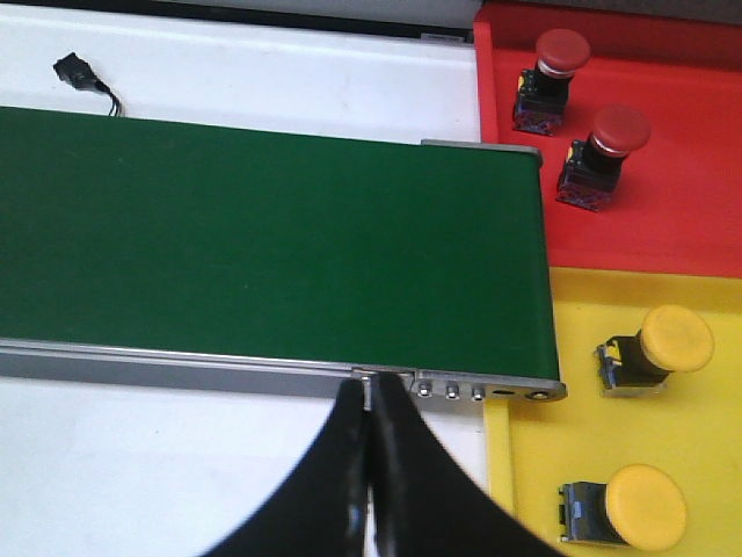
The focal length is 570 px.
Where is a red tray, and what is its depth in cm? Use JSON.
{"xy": [673, 163], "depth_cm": 45.9}
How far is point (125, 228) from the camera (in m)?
0.326
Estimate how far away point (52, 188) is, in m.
0.335
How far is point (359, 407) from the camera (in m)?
0.098
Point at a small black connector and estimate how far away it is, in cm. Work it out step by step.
Location: (79, 73)
Endpoints: (58, 59), (122, 107)
Span in the image = sqrt((122 - 58)^2 + (107 - 59)^2) = 80 px
True span ≈ 6.4 cm
Distance from the camera = focal length * true span / span in the image = 570 * 6.4 / 80 = 45.6 cm
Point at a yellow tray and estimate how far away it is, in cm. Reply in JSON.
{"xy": [581, 463], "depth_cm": 34.5}
